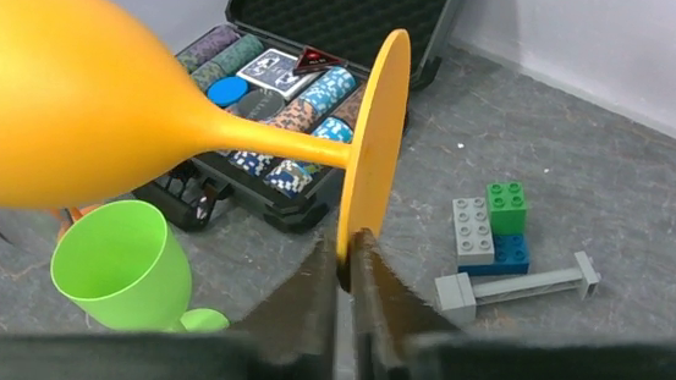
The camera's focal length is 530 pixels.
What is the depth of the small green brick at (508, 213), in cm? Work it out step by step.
Physical size: about 4.7 cm
Edge pixels: (506, 184), (510, 234)
Size in the image = sqrt((510 - 506)^2 + (234 - 184)^2) = 50 px
Distance = focal length * physical size / size in the image = 530 * 4.7 / 50 = 49.8 cm
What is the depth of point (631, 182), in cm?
54.1
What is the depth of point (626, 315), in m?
0.451
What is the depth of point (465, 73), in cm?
69.3
